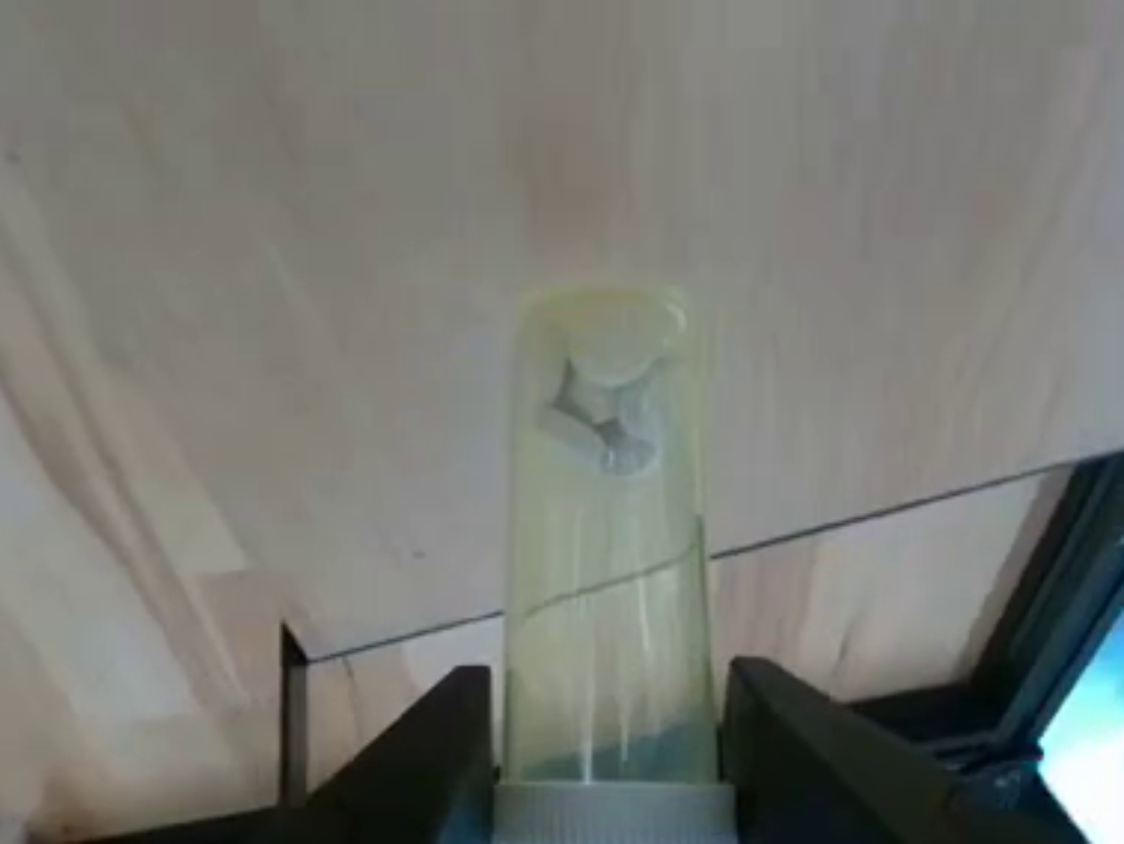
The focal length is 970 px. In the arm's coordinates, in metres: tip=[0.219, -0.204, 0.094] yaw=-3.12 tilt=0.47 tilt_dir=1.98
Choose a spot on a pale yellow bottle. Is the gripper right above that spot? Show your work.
Pale yellow bottle: at (611, 791)
Where the gripper would land: (599, 704)
Error right in the picture ≈ -0.003 m
Error up in the picture ≈ 0.007 m (measured in the arm's xy plane; from this camera angle, the point appears below the landing spot)
Picture right, in the arm's axes = (cos(yaw), sin(yaw)) = (cos(-3.12), sin(-3.12)) = (-1.000, -0.022)
Picture up, in the arm's axes = (-sin(yaw), cos(yaw)) = (0.022, -1.000)
Move = error right × picture right + error up × picture up = -0.003 × (-1.000, -0.022) + 0.007 × (0.022, -1.000) = (0.003, -0.007) m
New position = tip + move = (0.219, -0.204) + (0.003, -0.007) = (0.222, -0.211) m
Distance to move = √(0.003² + (-0.007)²) = 0.008 m
Lined up (within 0.02 m)? 0.008 < 0.02, so yes
